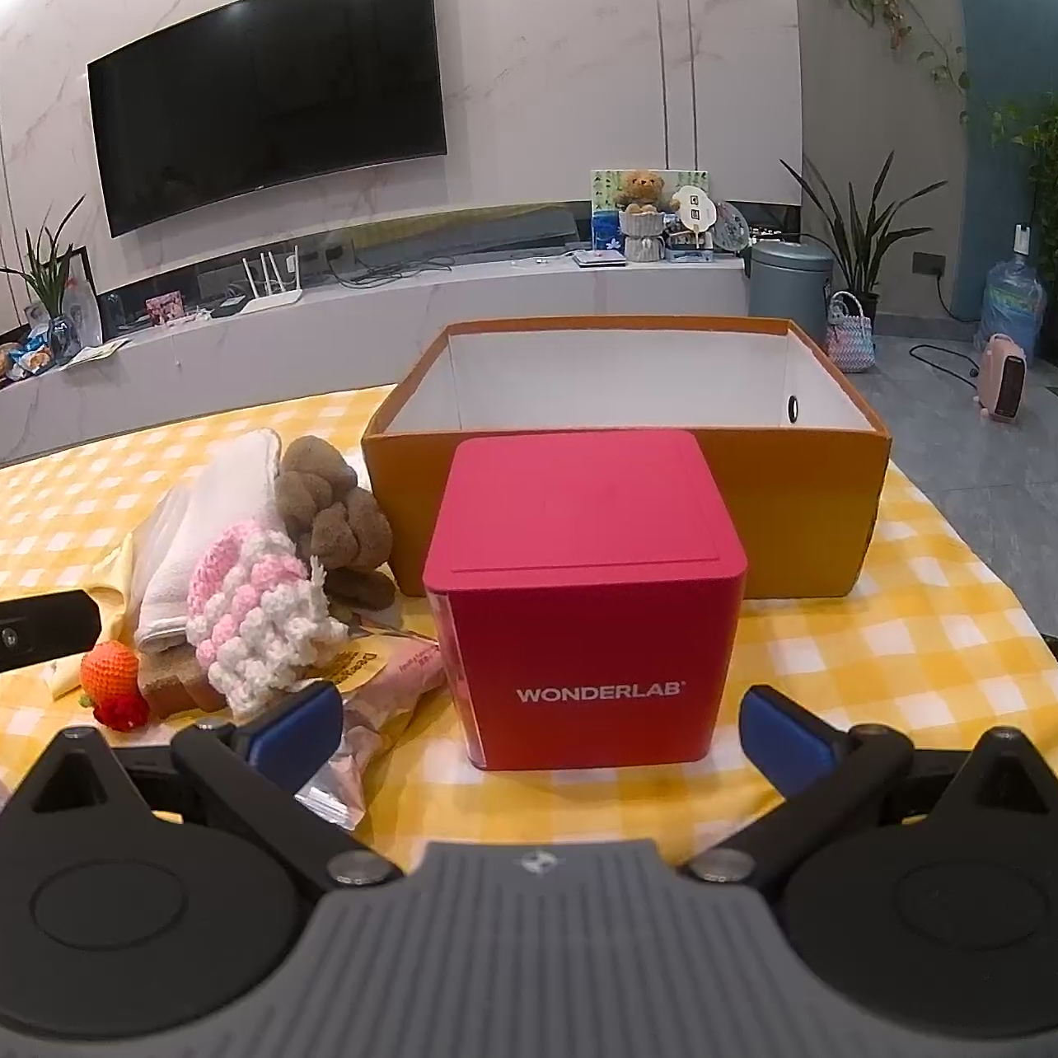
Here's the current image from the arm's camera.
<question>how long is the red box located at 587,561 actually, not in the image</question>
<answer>I make the red box located at 587,561 about 15.8 cm.</answer>
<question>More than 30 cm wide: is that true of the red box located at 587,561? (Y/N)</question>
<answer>N</answer>
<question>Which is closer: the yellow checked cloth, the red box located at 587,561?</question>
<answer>Should be the red box.</answer>
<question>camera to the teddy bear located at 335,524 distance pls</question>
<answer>That's 31.5 cm.</answer>
